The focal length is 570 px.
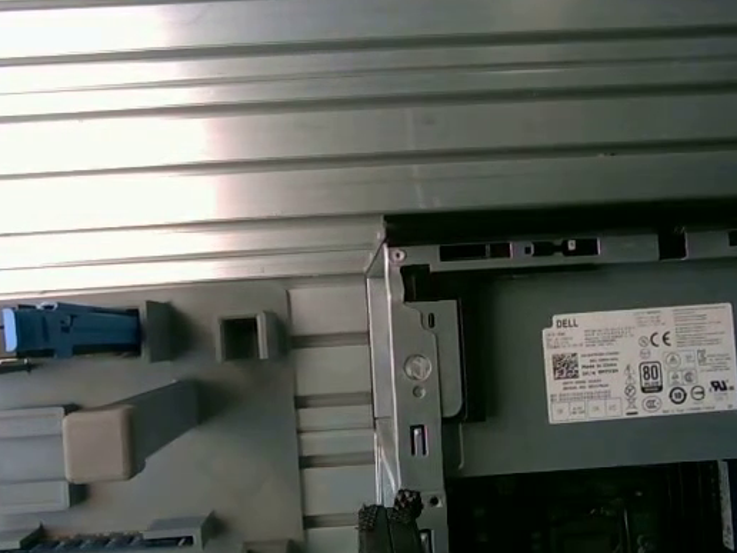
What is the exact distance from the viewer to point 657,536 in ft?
1.169

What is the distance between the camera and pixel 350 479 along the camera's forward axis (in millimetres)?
367

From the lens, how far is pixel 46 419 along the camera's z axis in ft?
1.138

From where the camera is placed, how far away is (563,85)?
39.6 cm

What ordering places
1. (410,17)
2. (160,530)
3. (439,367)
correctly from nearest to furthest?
(439,367), (160,530), (410,17)

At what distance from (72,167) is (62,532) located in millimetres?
241

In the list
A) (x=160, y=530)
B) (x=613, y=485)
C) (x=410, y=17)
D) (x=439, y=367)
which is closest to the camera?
(x=439, y=367)

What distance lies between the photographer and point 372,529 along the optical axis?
0.148m

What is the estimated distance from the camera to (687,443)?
0.221m

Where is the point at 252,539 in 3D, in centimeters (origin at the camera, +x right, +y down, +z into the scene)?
(-7.6, 17.1, 35.6)

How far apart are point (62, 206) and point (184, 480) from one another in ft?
0.657

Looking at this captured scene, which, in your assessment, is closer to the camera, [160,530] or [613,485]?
[160,530]

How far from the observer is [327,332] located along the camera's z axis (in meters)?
0.375

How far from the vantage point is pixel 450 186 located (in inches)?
15.24

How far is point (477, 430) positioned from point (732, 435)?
0.334 feet

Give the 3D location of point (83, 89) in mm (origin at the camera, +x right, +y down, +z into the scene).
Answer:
(-193, -127, 382)

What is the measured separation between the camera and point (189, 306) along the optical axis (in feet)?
1.207

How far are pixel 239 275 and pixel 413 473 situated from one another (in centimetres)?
21.4

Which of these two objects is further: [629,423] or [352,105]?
[352,105]

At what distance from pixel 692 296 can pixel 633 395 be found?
1.80 inches

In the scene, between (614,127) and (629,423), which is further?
(614,127)

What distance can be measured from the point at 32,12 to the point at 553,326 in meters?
0.396

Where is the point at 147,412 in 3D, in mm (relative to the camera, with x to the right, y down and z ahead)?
(-104, 64, 260)
